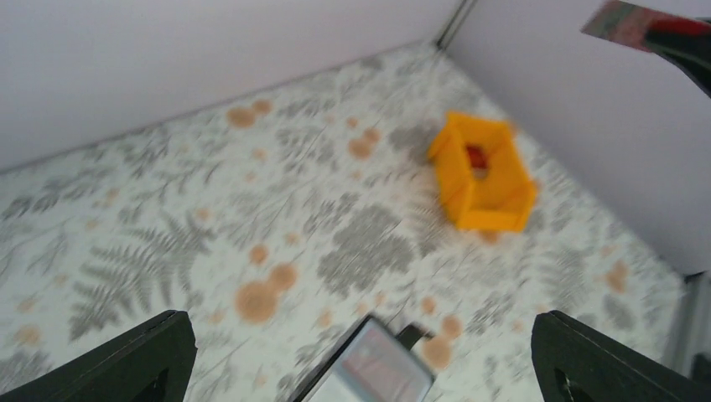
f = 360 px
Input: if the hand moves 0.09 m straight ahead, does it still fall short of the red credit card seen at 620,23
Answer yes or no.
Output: yes
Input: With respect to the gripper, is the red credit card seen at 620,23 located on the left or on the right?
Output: right
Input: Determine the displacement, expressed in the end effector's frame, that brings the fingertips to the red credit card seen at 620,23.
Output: right: 0.165 m, up: 0.077 m, forward: 0.188 m
